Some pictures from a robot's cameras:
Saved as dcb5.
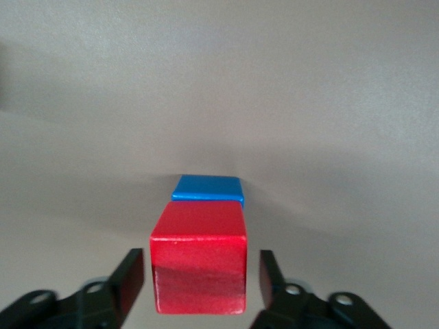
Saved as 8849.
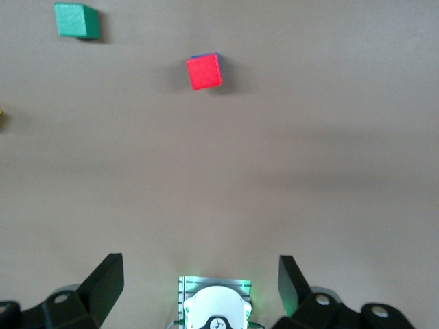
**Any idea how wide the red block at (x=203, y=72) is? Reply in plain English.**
The red block at (x=203, y=72) is approximately 5.7 centimeters in width.

